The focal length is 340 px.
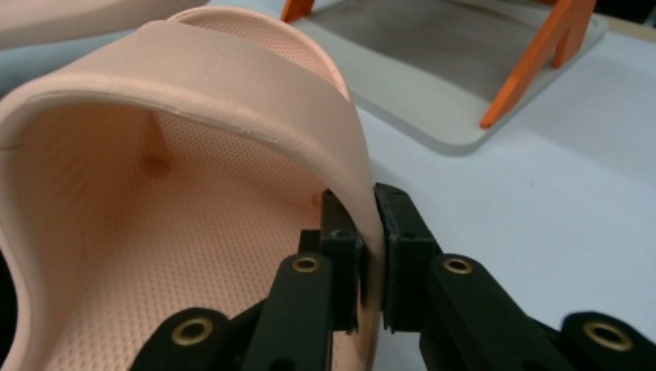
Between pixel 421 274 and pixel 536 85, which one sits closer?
pixel 421 274

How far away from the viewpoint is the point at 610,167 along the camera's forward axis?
221mm

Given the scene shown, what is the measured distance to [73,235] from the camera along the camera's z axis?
10.6 cm

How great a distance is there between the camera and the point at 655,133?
0.783ft

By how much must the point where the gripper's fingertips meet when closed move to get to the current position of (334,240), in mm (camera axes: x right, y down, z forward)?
(-7, 6, -38)

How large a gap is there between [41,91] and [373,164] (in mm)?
188

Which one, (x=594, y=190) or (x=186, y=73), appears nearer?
(x=186, y=73)

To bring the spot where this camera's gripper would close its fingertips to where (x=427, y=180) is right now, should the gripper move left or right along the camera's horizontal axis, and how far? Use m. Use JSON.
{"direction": "right", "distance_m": 0.057}

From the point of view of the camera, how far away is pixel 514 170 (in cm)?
22.3

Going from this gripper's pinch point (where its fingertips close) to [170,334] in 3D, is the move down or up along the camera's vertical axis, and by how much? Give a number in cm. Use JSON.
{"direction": "down", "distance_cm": 1.7}

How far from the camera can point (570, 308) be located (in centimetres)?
16.4

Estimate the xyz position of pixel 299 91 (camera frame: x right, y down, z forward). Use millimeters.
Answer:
(-7, -23, 83)

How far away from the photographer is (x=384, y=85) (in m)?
0.279

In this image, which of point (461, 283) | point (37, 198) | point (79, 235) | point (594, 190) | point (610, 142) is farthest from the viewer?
point (610, 142)

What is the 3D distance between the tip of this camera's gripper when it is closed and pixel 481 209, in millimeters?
126

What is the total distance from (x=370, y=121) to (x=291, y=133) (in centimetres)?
19.8

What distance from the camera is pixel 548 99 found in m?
0.269

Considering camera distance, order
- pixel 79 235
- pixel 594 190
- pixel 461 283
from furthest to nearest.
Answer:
pixel 594 190, pixel 79 235, pixel 461 283

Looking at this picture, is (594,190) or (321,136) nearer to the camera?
(321,136)

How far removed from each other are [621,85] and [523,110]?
0.093 metres

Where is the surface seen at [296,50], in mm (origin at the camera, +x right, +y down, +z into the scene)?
(-16, -70, 174)

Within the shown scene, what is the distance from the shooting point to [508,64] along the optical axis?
0.947 ft

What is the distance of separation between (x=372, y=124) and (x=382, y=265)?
19.1 cm

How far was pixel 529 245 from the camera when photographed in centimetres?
18.8

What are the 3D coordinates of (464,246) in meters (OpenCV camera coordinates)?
(0.078, 0.035, 0.190)

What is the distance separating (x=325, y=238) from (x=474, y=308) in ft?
0.106

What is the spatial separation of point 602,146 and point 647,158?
2.6 centimetres
